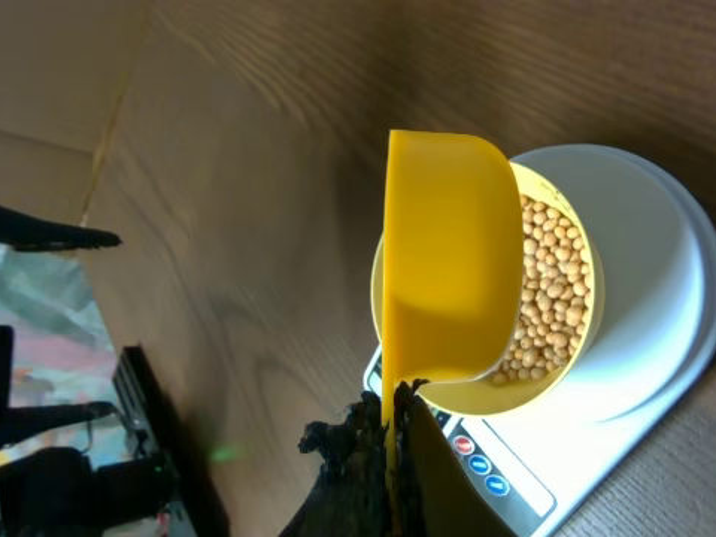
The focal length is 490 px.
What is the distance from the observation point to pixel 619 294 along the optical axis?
214mm

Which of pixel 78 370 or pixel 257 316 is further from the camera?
pixel 78 370

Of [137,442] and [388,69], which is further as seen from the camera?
[137,442]

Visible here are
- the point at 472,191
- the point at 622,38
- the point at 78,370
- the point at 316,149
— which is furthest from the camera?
the point at 78,370

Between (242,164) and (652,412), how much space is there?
0.44 m

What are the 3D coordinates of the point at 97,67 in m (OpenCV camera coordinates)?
(-0.409, -0.316, 0.770)

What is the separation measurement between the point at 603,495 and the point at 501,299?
20.7cm

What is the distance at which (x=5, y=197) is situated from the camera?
2.652 feet

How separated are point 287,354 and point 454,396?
238 millimetres

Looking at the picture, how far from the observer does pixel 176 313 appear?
60.1cm

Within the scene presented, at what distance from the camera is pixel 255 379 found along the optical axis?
1.552ft

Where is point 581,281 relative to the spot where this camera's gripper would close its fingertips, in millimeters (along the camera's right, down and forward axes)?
(101, -28, 128)

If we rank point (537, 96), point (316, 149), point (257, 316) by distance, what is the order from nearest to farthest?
point (537, 96) → point (316, 149) → point (257, 316)

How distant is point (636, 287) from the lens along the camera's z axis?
8.26 inches

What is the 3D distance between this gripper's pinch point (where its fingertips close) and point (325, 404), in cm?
31.6

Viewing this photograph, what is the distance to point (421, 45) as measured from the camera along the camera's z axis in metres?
0.36

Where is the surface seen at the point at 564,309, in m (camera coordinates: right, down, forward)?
(0.097, 0.019, 0.223)

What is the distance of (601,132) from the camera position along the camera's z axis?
0.26 meters

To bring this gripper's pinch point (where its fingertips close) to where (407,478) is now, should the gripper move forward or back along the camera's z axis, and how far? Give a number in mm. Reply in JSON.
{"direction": "back", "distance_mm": 28}

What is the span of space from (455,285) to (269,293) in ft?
1.26

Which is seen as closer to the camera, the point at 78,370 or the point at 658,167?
the point at 658,167

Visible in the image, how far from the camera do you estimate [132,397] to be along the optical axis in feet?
2.02

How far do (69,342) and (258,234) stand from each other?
2.504ft

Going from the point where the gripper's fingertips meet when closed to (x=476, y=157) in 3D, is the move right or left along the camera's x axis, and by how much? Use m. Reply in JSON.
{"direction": "right", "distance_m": 0.025}

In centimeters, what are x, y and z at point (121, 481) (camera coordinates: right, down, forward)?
(-23.9, 21.6, 49.7)

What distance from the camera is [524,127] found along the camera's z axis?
0.30 meters

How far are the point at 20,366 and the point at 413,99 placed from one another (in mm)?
1021
